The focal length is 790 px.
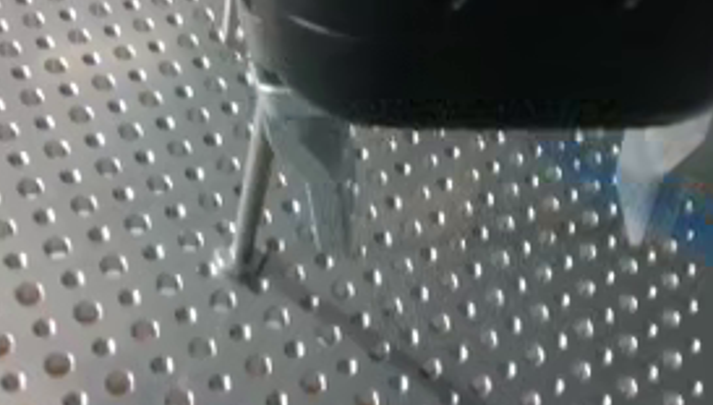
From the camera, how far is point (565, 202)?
0.36 metres

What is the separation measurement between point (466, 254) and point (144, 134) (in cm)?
14.1

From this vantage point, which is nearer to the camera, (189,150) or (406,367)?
(406,367)

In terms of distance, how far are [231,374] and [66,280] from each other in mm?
67

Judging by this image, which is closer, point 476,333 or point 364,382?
point 364,382

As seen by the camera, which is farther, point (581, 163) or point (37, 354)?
point (581, 163)

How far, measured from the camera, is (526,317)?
0.32 m

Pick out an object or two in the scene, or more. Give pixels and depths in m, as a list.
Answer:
- thin post (252, 194): 0.274 m

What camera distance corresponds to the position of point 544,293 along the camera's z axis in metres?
0.33

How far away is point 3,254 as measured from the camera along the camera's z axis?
290mm

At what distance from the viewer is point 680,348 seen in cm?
32.8

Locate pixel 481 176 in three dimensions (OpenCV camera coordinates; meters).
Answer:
(0.057, -0.012, 0.360)

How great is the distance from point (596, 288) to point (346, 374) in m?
0.12

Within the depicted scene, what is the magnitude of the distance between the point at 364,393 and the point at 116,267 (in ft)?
0.33

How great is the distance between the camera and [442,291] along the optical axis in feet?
1.05

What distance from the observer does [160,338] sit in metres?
0.28

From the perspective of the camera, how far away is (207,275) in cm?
30.2

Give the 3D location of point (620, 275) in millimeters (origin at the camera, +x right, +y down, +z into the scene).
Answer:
(117, 33, 344)
